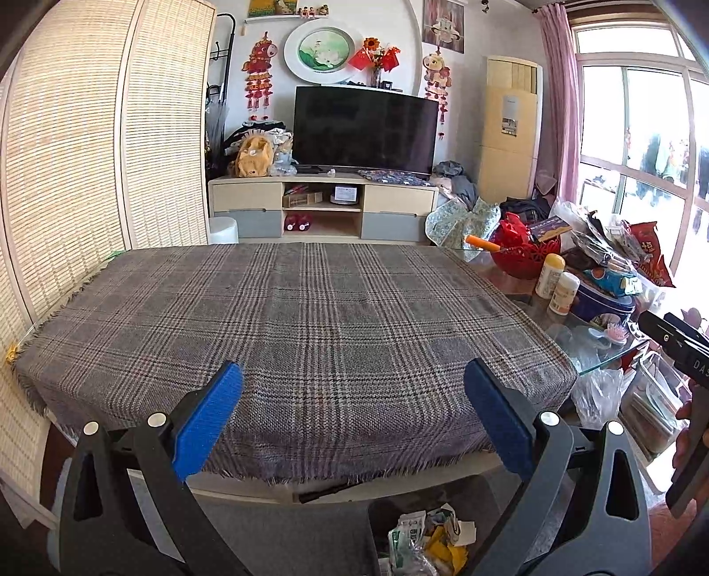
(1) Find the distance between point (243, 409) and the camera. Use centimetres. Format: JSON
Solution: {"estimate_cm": 24.9}
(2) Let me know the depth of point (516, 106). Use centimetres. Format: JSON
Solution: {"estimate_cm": 143.1}
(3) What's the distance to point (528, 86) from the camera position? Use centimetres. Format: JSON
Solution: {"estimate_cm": 129.4}
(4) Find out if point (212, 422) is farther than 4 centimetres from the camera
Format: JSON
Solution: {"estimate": true}
